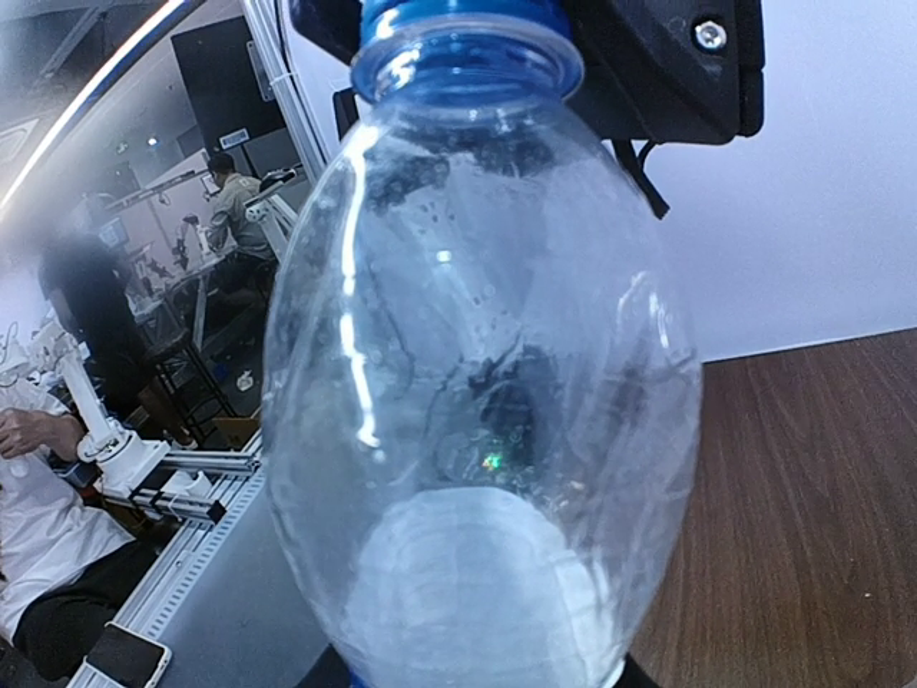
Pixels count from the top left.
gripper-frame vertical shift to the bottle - Up by 6.1 centimetres
